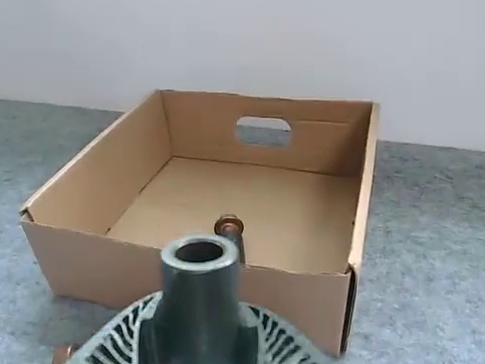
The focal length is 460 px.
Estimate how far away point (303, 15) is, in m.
0.382
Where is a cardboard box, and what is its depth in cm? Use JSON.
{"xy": [135, 267], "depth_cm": 23.6}
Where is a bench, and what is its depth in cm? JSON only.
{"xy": [461, 317], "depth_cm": 26.3}
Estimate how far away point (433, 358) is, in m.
0.242
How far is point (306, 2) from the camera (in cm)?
37.6
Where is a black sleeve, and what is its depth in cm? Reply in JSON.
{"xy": [197, 306], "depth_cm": 10.1}
